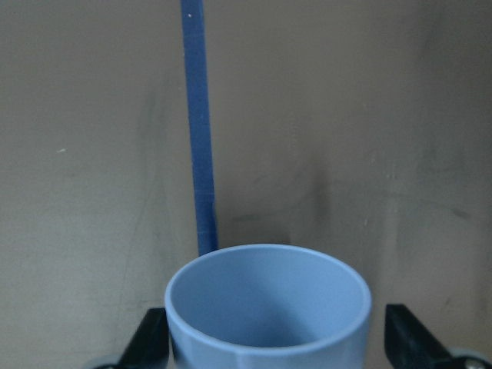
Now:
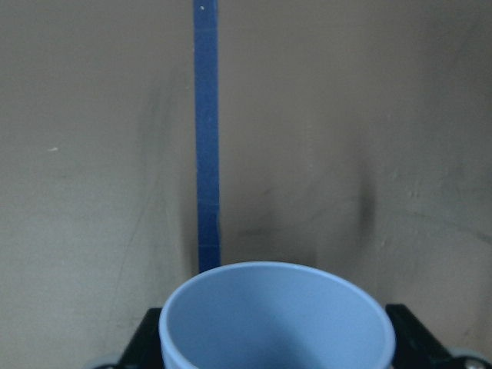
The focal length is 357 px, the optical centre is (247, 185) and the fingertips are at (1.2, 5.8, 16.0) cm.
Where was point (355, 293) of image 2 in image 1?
[340, 267]
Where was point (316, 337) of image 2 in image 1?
[306, 309]
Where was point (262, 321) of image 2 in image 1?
[257, 297]
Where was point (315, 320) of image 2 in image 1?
[305, 293]
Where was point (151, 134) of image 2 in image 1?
[149, 132]
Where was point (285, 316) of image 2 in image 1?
[278, 291]
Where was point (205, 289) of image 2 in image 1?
[206, 270]
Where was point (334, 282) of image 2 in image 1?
[321, 259]
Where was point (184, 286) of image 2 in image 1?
[186, 267]
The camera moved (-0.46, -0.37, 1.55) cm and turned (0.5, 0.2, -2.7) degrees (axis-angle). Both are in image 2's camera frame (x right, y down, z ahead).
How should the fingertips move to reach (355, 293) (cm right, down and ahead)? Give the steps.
Same point in image 1: (340, 267)
Lens distortion: small
With the camera's turn undone = (340, 267) rotated by (-0.5, -0.2, 2.7) degrees = (335, 274)
Shift in x = 335 - 355 = -20 px
Pixels from centre = 335 - 247 = 88 px
Depth = (focal length · move right - pixels from centre · move ahead) / shift = (357 · (-0.46) - 88 · 1.55) / (-20) = (-164.22 - 136.4) / (-20) = -300.62 / (-20) = 15.0 cm
Right of the camera = (x - centre x) · depth / focal length = (355 - 247) · 15.0 / 357 = 4.5 cm
Down from the camera = (y - centre y) · depth / focal length = (293 - 185) · 15.0 / 357 = 4.5 cm
From the fingertips = (right, down, depth) - fingertips = (4.5, 4.5, 15.0) - (1.2, 5.8, 16.0) = (3.3, -1.3, -1.0) cm
Would closing now pinch that exact spot? maybe
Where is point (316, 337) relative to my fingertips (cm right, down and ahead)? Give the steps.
Same point in image 1: (306, 309)
Lens distortion: small
With the camera's turn undone = (306, 309) rotated by (-0.5, -0.2, 2.7) degrees = (299, 315)
Shift in y = 315 - 337 = -22 px
Pixels from centre = 315 - 185 = 130 px
Depth = (focal length · move down - pixels from centre · move ahead) / shift = (357 · (-0.37) - 130 · 1.55) / (-22) = (-132.09 - 201.5) / (-22) = -333.59 / (-22) = 15.2 cm
Right of the camera = (x - centre x) · depth / focal length = (316 - 247) · 15.2 / 357 = 2.9 cm
Down from the camera = (y - centre y) · depth / focal length = (337 - 185) · 15.2 / 357 = 6.5 cm
From the fingertips = (right, down, depth) - fingertips = (2.9, 6.5, 15.2) - (1.2, 5.8, 16.0) = (1.7, 0.7, -0.8) cm
Would closing now pinch that exact spot? yes
